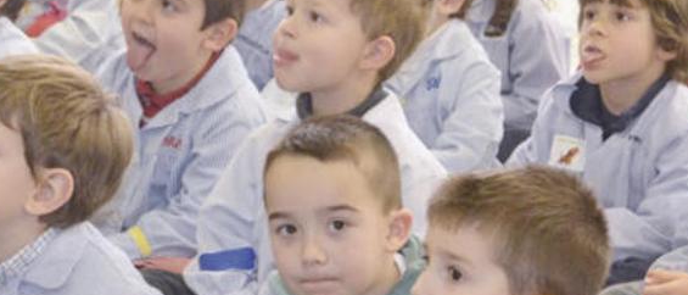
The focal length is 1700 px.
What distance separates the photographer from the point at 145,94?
11.5ft

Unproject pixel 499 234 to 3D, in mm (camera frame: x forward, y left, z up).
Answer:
(2304, -209, -117)

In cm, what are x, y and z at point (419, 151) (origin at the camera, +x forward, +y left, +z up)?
(296, -13, -1)

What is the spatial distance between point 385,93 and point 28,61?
80 centimetres

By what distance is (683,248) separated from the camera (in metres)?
3.23

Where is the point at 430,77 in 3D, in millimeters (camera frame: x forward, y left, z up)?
(3827, -192, 156)

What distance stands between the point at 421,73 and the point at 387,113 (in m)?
0.82

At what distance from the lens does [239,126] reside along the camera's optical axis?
11.1ft

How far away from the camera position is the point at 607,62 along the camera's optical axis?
3.43 m

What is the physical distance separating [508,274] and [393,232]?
25 cm

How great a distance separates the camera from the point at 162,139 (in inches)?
135

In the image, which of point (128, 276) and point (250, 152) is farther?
point (250, 152)

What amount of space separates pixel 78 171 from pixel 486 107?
1.46 metres

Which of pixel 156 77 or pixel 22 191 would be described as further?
pixel 156 77

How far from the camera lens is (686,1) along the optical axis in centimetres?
348

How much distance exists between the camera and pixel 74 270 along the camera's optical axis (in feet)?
7.90

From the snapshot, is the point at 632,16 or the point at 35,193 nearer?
the point at 35,193

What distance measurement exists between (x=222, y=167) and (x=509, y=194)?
1.14 m

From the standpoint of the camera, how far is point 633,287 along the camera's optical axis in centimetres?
318

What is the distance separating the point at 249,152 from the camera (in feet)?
9.96

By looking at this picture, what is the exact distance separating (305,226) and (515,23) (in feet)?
6.63
